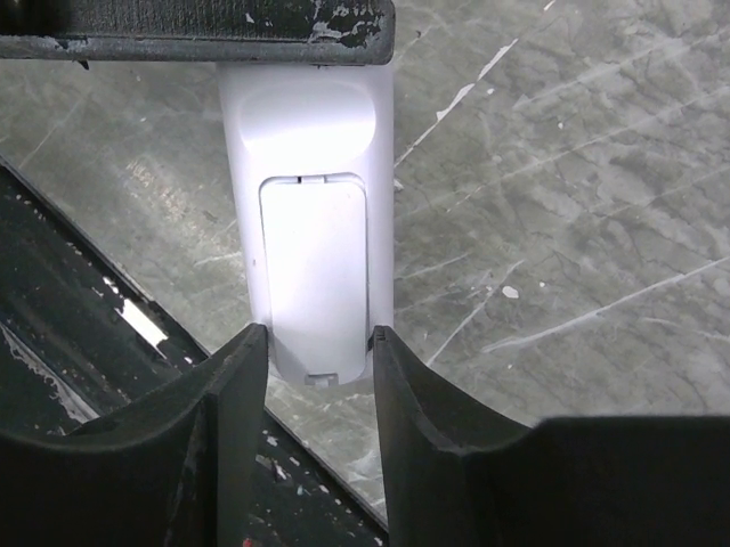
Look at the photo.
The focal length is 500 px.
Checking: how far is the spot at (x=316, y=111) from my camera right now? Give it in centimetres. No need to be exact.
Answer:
The estimated depth of the spot at (x=316, y=111) from the camera is 12 cm.
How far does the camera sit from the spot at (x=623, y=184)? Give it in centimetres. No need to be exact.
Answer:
The camera is separated from the spot at (x=623, y=184) by 24 cm.
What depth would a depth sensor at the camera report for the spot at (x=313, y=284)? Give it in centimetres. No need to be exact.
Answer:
The photo places the spot at (x=313, y=284) at a depth of 14 cm.
